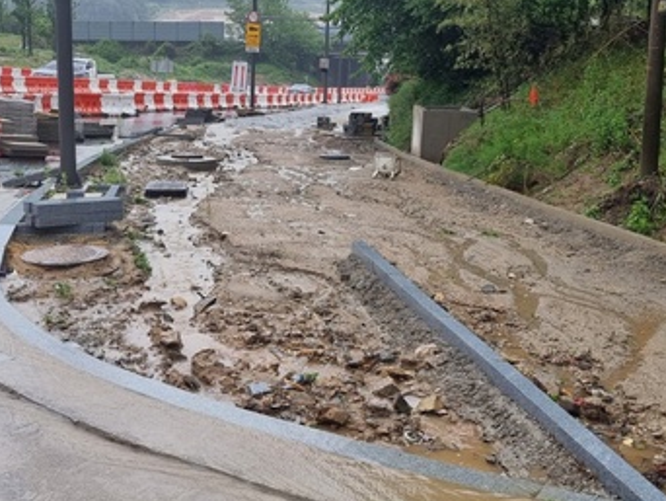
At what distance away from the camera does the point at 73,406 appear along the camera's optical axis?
17.9 feet

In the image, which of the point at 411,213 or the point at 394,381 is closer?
the point at 394,381

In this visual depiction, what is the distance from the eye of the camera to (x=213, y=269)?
9.74 meters

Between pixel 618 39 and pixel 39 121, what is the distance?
482 inches

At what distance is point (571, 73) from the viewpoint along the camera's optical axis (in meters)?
19.7

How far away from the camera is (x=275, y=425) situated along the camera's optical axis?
535cm

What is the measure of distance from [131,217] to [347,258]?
3581mm

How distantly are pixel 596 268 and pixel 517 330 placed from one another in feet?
10.2

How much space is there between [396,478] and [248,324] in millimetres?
3165

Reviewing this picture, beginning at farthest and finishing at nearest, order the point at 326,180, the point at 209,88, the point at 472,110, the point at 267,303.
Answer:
the point at 209,88, the point at 472,110, the point at 326,180, the point at 267,303

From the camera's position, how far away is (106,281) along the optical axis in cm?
879

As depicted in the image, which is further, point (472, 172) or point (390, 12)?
point (390, 12)

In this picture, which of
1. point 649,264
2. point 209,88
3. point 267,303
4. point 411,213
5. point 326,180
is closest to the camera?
point 267,303

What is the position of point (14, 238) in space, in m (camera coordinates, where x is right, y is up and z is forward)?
(-3.64, 0.13, 10.29)

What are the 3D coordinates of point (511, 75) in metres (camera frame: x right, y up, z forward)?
(4.24, 4.17, 21.68)

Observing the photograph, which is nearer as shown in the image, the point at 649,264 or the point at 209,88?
the point at 649,264

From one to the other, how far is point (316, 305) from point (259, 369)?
1897 millimetres

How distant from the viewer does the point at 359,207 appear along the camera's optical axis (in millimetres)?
14508

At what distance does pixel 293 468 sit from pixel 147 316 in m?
3.36

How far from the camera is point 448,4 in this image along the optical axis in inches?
827

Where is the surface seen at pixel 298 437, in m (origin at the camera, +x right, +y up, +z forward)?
(-0.20, -1.07, 5.21)

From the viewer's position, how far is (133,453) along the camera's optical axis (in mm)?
4902

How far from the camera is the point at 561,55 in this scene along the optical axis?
817 inches
